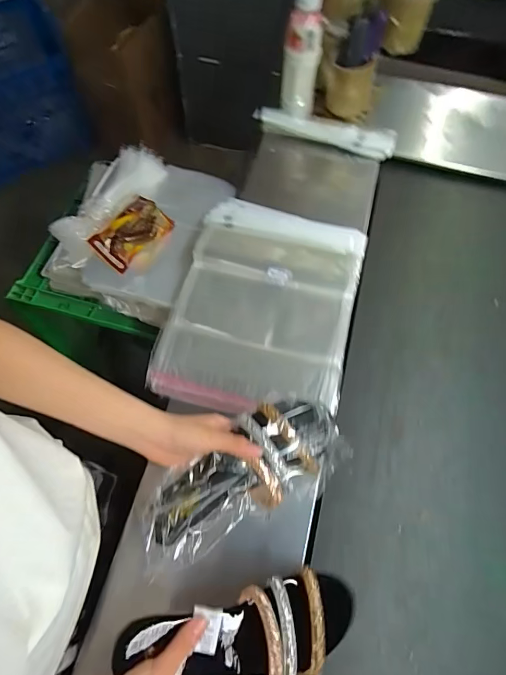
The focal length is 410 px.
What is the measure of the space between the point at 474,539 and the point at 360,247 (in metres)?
0.473

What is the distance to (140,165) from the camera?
81.6 centimetres

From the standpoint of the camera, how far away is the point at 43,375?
39.4 cm

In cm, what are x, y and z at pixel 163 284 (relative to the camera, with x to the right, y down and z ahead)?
(-15.4, -9.2, 70.1)

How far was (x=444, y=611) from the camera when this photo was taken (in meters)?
0.522

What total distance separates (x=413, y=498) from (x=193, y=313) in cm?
43.0

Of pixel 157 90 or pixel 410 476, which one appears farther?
pixel 157 90

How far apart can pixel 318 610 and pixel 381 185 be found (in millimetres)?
710

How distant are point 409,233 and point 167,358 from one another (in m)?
0.498

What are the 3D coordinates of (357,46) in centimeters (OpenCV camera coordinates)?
(18.6, -51.7, 72.3)

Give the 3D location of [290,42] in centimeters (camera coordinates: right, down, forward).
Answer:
(6.8, -52.7, 72.7)

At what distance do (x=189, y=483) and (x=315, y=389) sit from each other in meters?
0.230

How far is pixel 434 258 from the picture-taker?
75.8 centimetres

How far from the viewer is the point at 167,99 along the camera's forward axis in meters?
1.696

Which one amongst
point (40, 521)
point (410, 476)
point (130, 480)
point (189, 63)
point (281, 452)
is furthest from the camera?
point (189, 63)

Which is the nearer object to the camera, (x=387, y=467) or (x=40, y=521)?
(x=40, y=521)

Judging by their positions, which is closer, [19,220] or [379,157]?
[379,157]

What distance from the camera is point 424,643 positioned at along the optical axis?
51.0 centimetres

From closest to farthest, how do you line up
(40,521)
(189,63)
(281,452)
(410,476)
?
(40,521)
(281,452)
(410,476)
(189,63)

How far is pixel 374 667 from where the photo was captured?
49.6 centimetres

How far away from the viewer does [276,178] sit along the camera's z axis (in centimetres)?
91.7

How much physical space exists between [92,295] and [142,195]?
0.706ft

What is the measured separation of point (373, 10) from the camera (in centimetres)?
68.2
